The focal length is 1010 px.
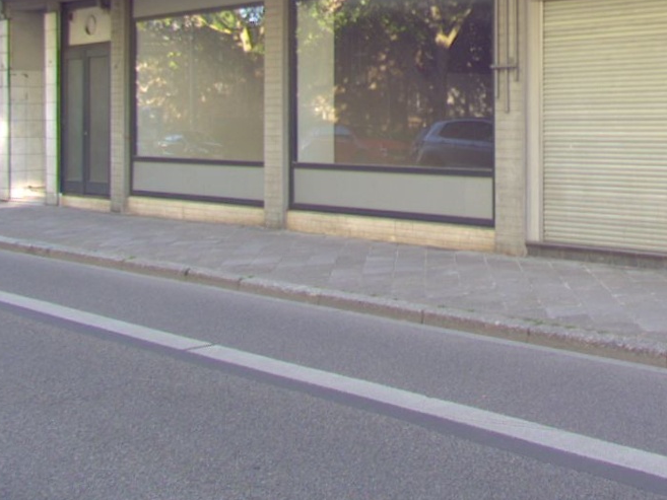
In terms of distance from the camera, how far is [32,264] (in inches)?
496

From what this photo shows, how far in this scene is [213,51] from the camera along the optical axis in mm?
17124

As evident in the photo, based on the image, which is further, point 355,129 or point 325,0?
point 355,129

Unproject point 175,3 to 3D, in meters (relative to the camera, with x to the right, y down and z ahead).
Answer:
(-2.31, -3.53, 15.05)

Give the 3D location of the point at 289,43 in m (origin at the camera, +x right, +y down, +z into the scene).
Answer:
(-0.55, -2.59, 13.09)

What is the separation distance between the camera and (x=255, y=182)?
13923 mm

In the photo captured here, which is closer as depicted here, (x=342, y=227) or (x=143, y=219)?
(x=342, y=227)

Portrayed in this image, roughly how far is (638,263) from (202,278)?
4320mm

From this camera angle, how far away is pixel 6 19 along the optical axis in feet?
62.8

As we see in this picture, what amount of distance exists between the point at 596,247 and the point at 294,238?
4388mm

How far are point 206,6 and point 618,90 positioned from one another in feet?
23.3

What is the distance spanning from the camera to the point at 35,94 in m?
19.6

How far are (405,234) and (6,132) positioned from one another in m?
10.3

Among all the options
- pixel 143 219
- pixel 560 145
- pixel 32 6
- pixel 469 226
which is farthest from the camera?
pixel 32 6

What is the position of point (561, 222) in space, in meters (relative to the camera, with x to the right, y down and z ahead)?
(2.30, -0.25, 10.05)

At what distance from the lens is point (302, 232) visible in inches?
516

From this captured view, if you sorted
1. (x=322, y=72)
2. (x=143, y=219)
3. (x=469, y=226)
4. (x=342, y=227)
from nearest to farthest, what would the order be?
(x=469, y=226)
(x=342, y=227)
(x=322, y=72)
(x=143, y=219)

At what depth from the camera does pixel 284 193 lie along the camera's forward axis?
13.3 meters

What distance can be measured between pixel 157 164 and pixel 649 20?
8.65 m

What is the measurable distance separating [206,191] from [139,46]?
9.92ft

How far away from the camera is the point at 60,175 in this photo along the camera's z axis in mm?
17997

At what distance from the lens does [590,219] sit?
9.78 metres

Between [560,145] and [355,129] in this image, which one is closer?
[560,145]
